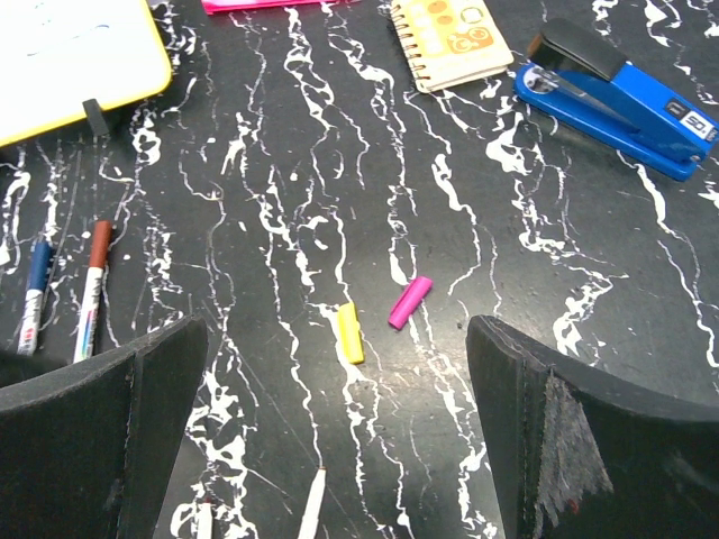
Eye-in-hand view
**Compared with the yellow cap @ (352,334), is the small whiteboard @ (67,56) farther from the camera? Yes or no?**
yes

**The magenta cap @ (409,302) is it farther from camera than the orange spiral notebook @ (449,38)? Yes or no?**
no

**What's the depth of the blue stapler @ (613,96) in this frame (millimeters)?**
309

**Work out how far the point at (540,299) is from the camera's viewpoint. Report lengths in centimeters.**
31.1

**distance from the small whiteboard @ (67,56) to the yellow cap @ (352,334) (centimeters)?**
34.6

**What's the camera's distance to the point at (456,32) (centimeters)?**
38.4

